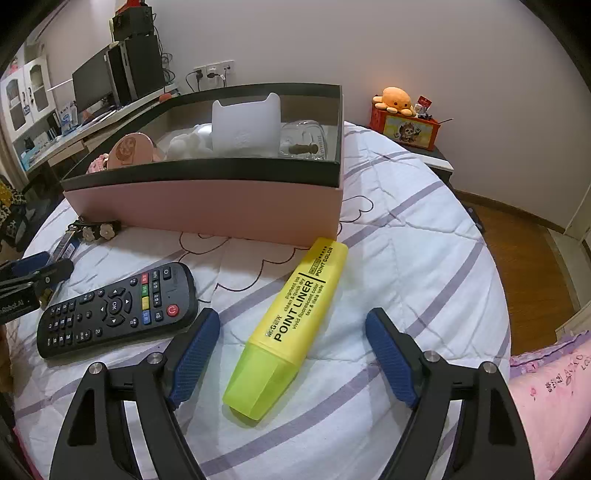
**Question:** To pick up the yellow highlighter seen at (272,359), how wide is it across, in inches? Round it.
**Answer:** 1

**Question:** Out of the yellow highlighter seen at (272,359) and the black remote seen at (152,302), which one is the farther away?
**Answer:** black remote

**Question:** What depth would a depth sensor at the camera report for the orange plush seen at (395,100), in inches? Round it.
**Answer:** 31

